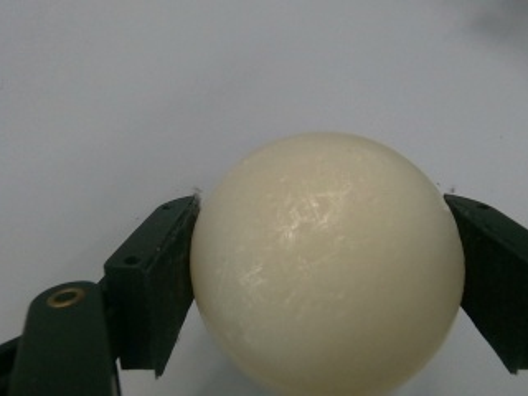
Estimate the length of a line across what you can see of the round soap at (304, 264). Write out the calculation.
Real span ~ 6.1 cm
Endpoints: (192, 264), (462, 264)
Apparent span = 462 - 192 = 270 px
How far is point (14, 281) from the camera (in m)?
0.140
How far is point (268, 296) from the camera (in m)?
0.071
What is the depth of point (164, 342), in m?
0.073
